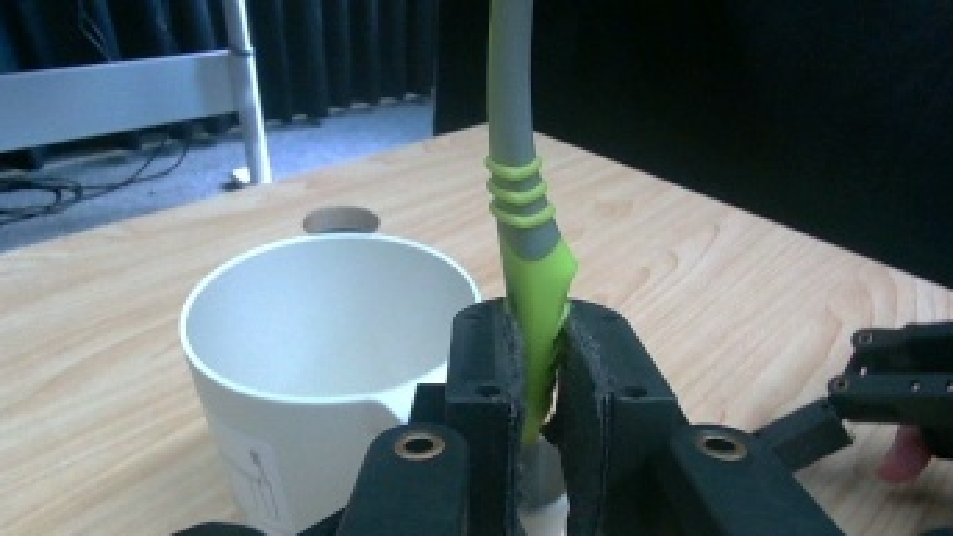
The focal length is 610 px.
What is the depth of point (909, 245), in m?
1.061
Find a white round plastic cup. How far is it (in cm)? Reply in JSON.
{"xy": [315, 323], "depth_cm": 19.4}
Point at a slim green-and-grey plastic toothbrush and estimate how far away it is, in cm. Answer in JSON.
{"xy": [532, 248], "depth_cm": 9.2}
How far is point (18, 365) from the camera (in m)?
0.269
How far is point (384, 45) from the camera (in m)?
2.323
